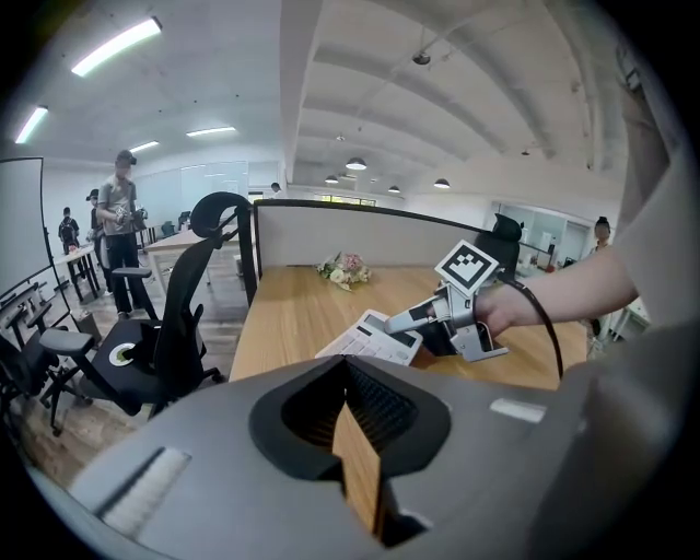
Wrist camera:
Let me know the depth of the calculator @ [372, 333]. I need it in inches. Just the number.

11.0

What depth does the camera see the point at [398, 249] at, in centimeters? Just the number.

78.1

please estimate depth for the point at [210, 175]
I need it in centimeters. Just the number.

351.8

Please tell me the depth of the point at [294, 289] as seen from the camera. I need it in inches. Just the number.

18.6

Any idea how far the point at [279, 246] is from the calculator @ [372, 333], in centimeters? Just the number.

50.7

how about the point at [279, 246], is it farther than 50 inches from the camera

Nope

